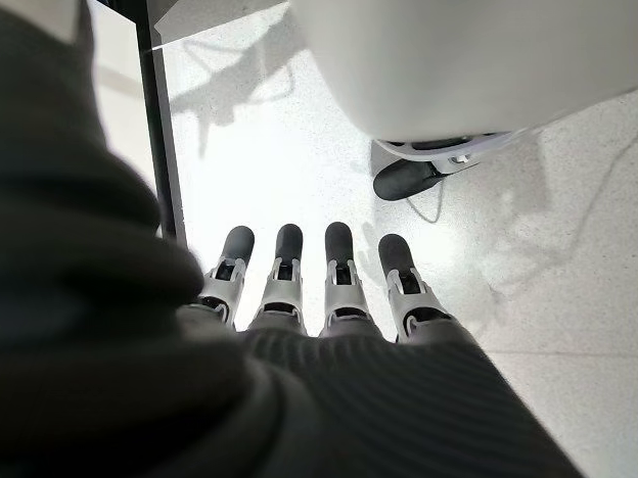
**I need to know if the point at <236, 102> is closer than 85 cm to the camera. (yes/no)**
yes

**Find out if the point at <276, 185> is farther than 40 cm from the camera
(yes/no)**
yes

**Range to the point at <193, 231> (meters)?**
0.649 m

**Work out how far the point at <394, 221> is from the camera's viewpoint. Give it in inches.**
22.4 in

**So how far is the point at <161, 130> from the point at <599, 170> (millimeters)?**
753 mm

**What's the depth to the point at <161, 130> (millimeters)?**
602 mm

